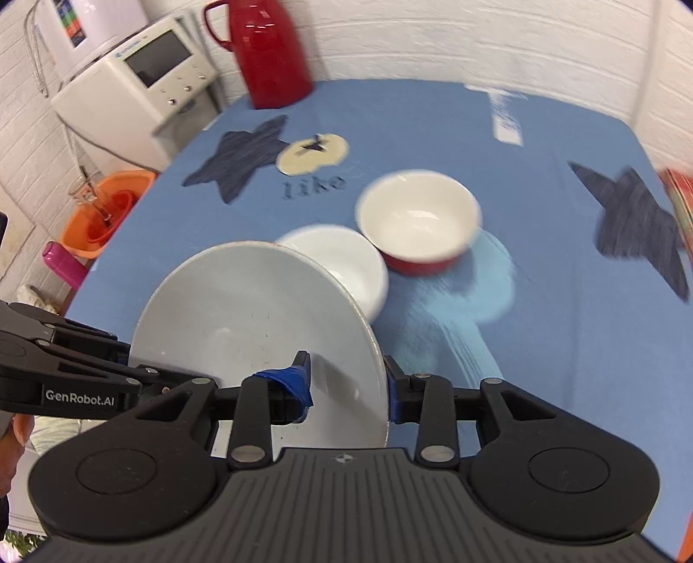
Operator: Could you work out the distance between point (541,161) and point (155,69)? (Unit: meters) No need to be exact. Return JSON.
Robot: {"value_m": 0.74}
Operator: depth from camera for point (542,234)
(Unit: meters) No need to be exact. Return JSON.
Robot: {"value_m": 0.29}
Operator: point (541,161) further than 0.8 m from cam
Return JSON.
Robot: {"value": false}
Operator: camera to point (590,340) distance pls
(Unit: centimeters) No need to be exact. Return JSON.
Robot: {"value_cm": 23}
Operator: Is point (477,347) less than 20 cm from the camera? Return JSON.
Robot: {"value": false}
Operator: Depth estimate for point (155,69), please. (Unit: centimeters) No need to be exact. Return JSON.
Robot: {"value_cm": 49}
